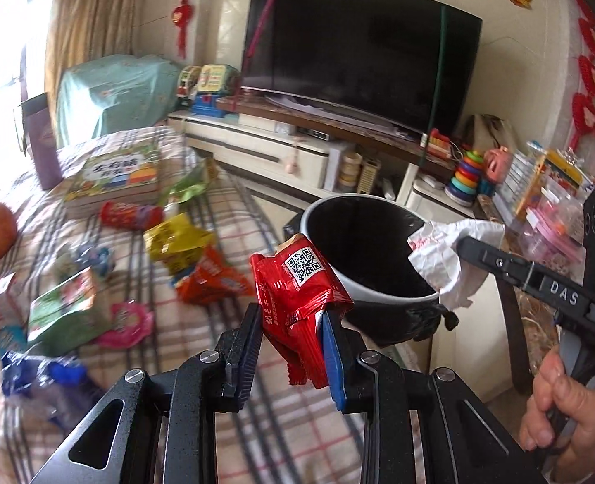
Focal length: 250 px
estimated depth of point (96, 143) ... 0.45 m
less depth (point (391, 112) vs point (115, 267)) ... Point (115, 267)
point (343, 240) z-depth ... 0.41 m
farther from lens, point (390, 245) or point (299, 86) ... Point (299, 86)
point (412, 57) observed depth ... 0.84 m
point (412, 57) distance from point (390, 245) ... 1.02 m
